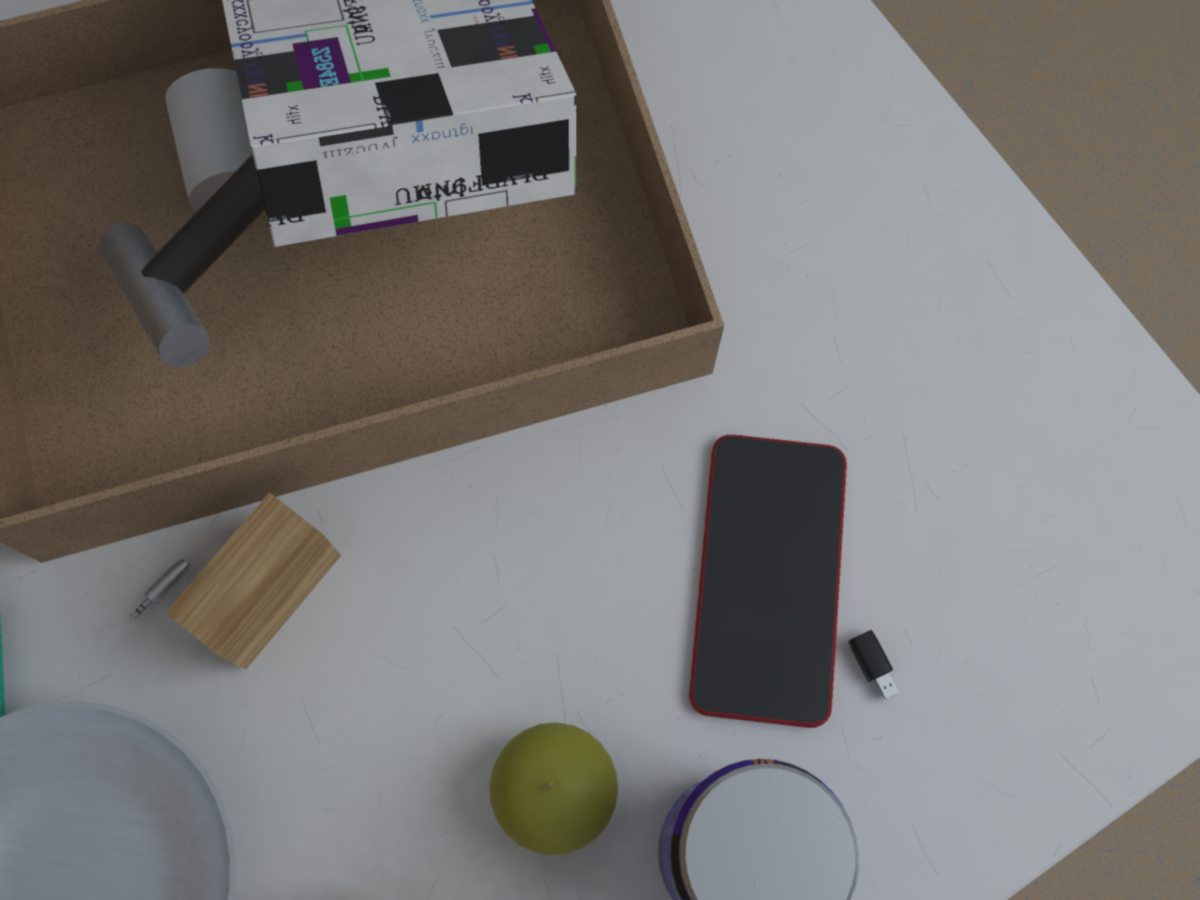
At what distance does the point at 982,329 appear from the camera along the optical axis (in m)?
0.785

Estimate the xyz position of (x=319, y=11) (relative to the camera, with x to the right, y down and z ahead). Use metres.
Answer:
(-0.144, -0.225, 0.673)

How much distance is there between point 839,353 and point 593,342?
0.147 m

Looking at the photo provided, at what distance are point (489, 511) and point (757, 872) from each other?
0.904ft

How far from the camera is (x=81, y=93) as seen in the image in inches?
32.53

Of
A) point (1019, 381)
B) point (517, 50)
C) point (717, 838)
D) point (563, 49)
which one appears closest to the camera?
point (717, 838)

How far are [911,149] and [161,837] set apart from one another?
23.41 inches

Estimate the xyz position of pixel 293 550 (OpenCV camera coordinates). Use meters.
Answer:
(-0.161, 0.053, 0.689)

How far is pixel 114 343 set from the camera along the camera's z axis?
2.551 ft

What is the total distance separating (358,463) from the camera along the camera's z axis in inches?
29.18

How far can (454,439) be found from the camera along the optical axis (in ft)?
2.463

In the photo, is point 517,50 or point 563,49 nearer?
point 517,50

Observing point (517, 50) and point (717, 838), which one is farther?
point (517, 50)

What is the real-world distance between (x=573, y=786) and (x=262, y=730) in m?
0.184

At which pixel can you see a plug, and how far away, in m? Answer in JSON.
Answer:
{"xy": [873, 662], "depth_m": 0.714}

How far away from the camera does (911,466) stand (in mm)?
760

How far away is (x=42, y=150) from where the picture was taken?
81.4 cm

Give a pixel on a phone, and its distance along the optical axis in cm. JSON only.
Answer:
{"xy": [769, 582], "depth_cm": 73.2}

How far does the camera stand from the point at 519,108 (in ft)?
2.051
